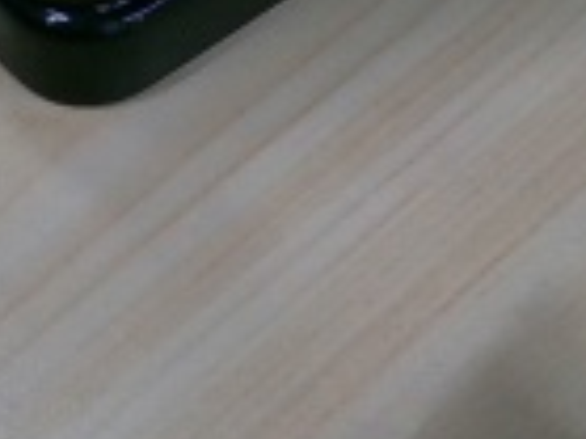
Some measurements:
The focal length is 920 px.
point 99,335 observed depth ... 105 mm
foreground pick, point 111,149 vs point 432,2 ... point 111,149
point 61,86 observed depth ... 119 mm
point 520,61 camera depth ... 138 mm
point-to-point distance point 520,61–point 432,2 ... 15 mm
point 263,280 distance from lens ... 112 mm
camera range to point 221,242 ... 114 mm
